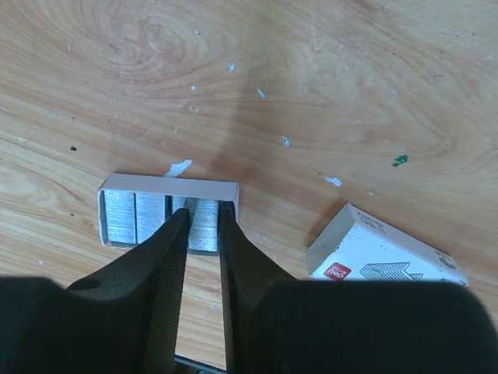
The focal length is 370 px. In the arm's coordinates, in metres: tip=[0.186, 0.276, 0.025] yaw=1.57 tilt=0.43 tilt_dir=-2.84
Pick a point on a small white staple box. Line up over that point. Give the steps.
Small white staple box: pixel (361, 250)
Spot straight below the gripper: (202, 216)
Offset right in the picture ≈ 0.063 m
Offset up in the picture ≈ -0.006 m
Picture right, in the arm's axes = (cos(yaw), sin(yaw)) = (cos(1.57), sin(1.57)) = (0.001, 1.000)
Picture up, in the arm's axes = (-sin(yaw), cos(yaw)) = (-1.000, 0.001)
Move = offset right × picture right + offset up × picture up = 0.063 × (0.001, 1.000) + (-0.006) × (-1.000, 0.001) = (0.006, 0.063) m
New position = tip + move = (0.186, 0.276) + (0.006, 0.063) = (0.192, 0.339) m
Distance to move = √(0.006² + 0.063²) = 0.063 m
Lined up before moving (within 0.02 m)? 0.063 ≥ 0.02, so no
